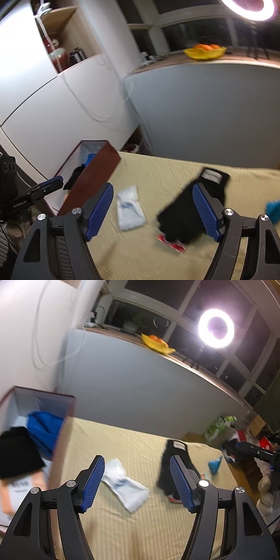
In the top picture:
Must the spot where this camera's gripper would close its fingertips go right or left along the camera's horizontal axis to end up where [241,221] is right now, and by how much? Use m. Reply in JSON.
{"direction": "right", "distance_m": 0.046}

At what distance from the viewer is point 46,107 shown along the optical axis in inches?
16.26

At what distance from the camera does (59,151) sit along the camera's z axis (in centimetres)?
47.4

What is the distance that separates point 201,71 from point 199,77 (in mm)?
31

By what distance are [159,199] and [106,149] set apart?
23.7 centimetres

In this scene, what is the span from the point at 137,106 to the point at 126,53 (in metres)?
0.364

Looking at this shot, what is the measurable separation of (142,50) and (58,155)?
89.3cm

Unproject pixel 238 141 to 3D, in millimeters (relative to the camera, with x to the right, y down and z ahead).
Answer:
(539, 1, 586)

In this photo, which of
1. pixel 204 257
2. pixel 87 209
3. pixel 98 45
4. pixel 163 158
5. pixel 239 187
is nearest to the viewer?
pixel 87 209

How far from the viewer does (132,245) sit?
24.1 cm

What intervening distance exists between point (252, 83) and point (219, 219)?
0.591m

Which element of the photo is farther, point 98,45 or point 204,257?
point 98,45

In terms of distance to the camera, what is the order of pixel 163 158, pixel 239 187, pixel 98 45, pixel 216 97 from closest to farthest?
pixel 239 187
pixel 163 158
pixel 216 97
pixel 98 45

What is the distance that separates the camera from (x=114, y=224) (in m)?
0.303

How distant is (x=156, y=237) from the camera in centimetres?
23.8

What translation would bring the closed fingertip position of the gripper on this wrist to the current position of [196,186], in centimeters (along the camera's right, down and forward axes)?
(3.3, -0.7, -2.9)

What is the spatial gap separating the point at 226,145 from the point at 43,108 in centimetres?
91.8

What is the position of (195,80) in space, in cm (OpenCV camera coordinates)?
(24.1, -27.0, 51.7)

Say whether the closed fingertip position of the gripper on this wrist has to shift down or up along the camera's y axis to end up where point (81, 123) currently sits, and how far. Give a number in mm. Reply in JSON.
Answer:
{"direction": "up", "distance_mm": 123}

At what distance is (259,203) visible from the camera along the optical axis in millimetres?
179

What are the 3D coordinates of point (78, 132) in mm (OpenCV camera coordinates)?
(-274, -38, 544)

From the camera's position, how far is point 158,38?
1.013 metres

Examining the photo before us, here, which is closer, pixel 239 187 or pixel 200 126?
pixel 239 187

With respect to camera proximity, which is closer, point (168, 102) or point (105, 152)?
point (105, 152)

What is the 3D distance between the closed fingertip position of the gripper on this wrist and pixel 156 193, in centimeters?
22.7

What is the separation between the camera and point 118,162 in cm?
48.4

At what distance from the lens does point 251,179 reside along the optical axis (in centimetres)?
23.1
